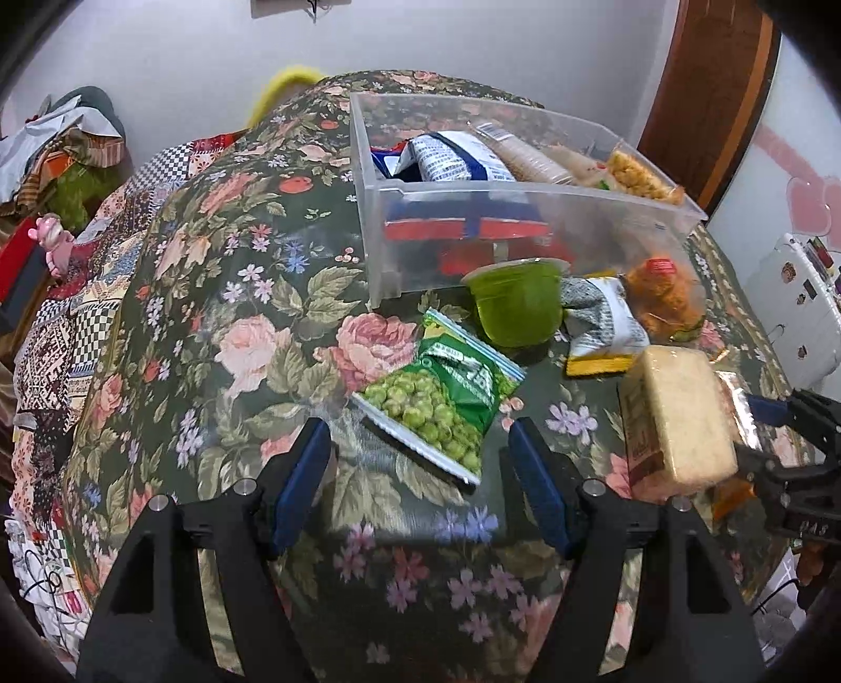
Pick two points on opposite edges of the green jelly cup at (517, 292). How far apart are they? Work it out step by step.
Physical size ≈ 4.3 cm
Endpoints: (513, 260), (525, 348)
Size in pixels = √((525 - 513)² + (348 - 260)²) = 89 px
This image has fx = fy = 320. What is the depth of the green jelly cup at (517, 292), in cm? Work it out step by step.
Depth = focal length · physical size / size in pixels = 320 · 4.3 / 89 = 15.5 cm
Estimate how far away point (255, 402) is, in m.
0.136
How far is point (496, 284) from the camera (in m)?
0.149
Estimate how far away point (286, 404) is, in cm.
13.8
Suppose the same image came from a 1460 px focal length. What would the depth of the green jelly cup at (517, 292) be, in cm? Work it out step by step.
Depth = focal length · physical size / size in pixels = 1460 · 4.3 / 89 = 70.5 cm
